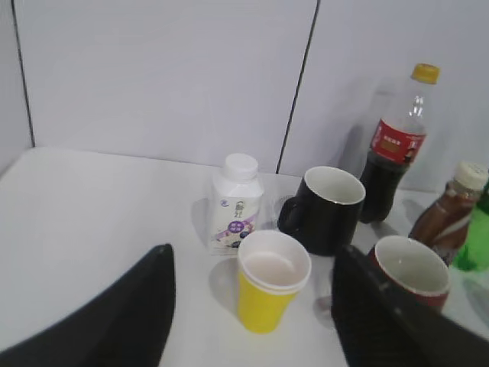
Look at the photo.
**Give me the depth of the yellow cup at pixel (271, 287). A rough figure will do.**
The distance from the camera to the yellow cup at pixel (271, 287) is 335 mm.

**how long is the thing, the yellow cup at pixel (271, 287)
A rough figure will do.**
The longest side of the yellow cup at pixel (271, 287) is approximately 98 mm.

**Not the length, the width: how wide is the yellow cup at pixel (271, 287)? A rough figure will do.**
From the image, the width of the yellow cup at pixel (271, 287) is estimated at 65 mm.

